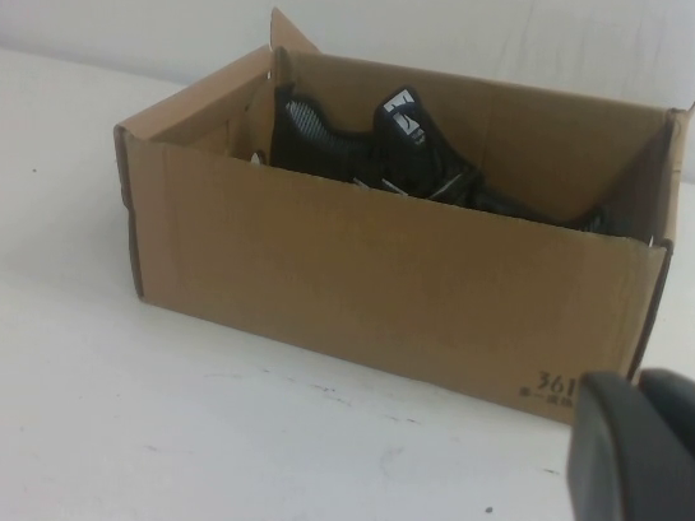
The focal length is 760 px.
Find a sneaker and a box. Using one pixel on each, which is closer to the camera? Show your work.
Sneaker: pixel (366, 157), depth ≈ 55.9 cm
Box: pixel (385, 285), depth ≈ 44.5 cm
Depths: 44.5 < 55.9
Closer: box
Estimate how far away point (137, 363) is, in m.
0.48
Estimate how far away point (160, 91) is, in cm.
90.4
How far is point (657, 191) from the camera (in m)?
0.46
